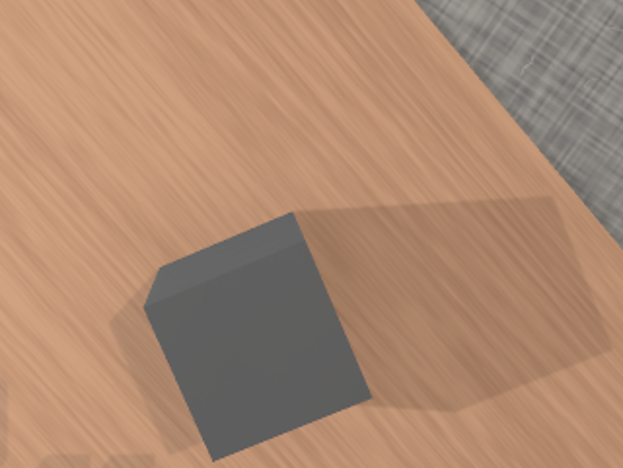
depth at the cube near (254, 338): 0.226m.
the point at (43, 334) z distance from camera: 0.270m.
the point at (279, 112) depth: 0.263m.
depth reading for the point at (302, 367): 0.229m.
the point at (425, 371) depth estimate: 0.285m.
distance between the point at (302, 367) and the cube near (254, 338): 0.016m.
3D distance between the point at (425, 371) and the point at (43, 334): 0.131m.
